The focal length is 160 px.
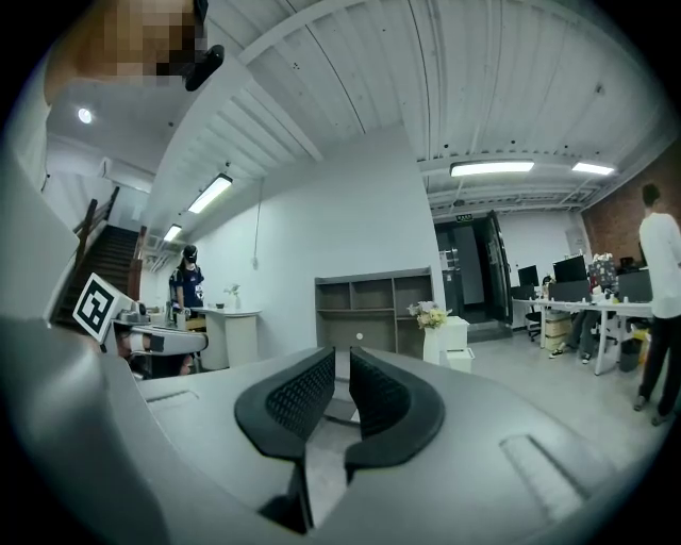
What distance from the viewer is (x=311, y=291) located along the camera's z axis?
142.3cm

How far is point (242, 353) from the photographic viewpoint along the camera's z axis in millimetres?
1246

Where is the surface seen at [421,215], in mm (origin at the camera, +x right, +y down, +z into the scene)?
(603, -410, 1113)

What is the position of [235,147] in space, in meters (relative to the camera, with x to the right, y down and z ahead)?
(-1.270, -1.452, 1.419)

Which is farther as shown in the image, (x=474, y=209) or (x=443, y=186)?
(x=474, y=209)

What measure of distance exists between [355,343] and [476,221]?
3966 mm

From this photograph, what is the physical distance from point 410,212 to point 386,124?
3.639ft

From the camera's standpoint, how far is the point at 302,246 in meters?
1.527

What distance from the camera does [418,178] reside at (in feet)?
3.776

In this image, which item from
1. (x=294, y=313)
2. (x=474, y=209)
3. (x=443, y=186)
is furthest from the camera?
(x=474, y=209)

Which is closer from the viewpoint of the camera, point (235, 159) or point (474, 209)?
point (235, 159)

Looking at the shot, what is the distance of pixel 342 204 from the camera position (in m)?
1.406

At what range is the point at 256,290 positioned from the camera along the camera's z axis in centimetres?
173.9

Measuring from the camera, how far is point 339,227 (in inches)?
54.48

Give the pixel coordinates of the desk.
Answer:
(371,314)

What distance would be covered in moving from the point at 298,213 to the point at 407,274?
1.238m

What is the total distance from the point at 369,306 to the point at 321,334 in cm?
45.5

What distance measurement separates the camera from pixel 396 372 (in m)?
0.073
